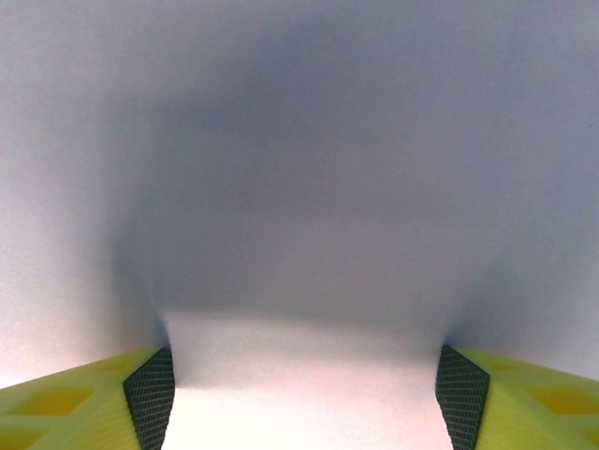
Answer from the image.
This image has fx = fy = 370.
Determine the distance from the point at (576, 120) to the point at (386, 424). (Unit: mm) approx. 85 mm
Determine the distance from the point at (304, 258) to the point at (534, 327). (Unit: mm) approx. 58 mm
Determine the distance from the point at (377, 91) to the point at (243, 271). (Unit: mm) approx. 48 mm
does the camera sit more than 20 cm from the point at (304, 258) no
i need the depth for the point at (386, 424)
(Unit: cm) approx. 9.8 cm
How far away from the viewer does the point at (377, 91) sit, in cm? approx. 7.2 cm
